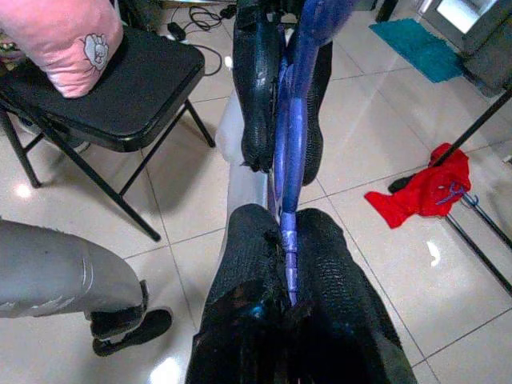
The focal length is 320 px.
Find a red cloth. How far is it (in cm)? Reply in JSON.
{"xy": [430, 194], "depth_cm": 105.7}
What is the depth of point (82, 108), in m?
0.70
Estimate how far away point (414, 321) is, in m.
0.88
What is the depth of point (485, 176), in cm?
120.7
